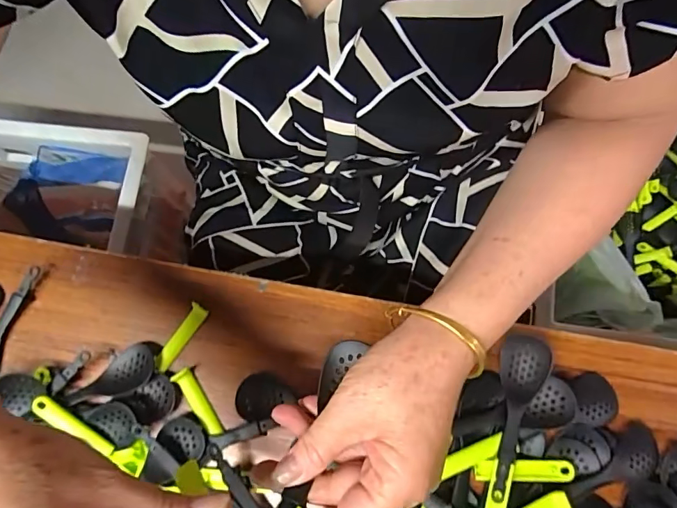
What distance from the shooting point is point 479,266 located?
27.8cm

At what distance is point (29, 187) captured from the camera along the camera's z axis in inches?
31.06

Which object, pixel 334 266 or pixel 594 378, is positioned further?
pixel 334 266

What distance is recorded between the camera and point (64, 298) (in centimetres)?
43.1

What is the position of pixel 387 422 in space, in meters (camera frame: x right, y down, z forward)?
(0.026, 0.089, 0.240)

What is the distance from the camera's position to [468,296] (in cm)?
26.3

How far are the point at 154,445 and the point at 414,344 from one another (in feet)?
0.84

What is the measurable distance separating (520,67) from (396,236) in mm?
291

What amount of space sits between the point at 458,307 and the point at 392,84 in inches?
5.32

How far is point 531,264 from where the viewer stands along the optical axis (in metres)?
0.28

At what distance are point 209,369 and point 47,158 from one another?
0.55 meters

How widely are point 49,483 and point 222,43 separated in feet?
0.74

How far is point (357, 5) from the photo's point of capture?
23.2cm

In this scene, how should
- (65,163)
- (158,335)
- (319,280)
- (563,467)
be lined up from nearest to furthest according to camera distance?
(563,467)
(158,335)
(319,280)
(65,163)

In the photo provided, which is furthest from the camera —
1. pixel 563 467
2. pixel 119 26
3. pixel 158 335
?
pixel 158 335

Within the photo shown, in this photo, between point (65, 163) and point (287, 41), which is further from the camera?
point (65, 163)

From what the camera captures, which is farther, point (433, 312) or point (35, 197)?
point (35, 197)

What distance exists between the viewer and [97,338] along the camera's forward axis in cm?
42.2

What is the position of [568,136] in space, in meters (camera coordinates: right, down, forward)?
(0.154, -0.078, 0.305)

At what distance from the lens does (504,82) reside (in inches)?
10.23

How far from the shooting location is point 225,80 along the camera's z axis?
0.27 meters

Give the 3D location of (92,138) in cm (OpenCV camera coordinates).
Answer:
(-37.0, -17.4, 68.7)

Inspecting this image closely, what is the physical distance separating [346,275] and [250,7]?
365mm
